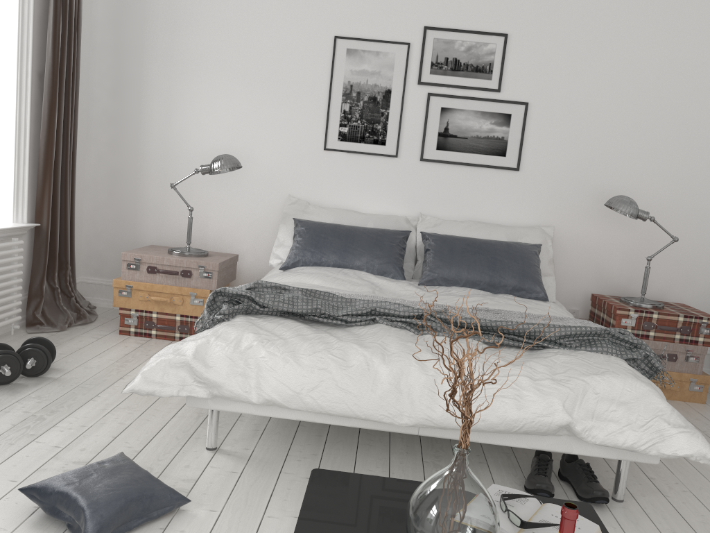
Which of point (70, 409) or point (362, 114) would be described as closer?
point (70, 409)

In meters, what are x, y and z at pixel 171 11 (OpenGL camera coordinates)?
(-1.33, 1.85, -4.47)

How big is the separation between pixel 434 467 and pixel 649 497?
0.89m

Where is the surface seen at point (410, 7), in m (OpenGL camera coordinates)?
(0.39, 1.84, -4.37)

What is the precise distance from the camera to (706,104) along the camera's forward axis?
14.2 ft

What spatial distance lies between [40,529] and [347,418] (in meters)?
1.10

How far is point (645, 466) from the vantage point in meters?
2.85

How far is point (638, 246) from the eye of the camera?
4.49 meters

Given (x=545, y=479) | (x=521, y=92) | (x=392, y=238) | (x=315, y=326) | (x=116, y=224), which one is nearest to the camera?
(x=545, y=479)

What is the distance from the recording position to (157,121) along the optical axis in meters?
4.58

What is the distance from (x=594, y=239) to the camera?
177 inches

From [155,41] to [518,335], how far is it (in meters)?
3.41

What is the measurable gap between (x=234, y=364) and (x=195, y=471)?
43 centimetres

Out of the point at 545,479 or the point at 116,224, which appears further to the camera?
the point at 116,224

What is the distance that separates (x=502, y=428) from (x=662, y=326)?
2.08 metres

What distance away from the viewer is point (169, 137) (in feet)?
15.1

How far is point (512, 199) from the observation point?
14.8ft

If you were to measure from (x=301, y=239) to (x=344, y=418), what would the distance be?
1.83 m

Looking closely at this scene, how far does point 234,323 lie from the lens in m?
2.57

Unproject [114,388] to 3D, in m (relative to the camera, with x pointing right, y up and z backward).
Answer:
(-1.22, -0.62, -3.11)

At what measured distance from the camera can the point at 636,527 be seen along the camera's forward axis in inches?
90.2

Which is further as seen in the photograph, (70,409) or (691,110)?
(691,110)

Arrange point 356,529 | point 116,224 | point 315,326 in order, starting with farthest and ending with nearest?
point 116,224, point 315,326, point 356,529
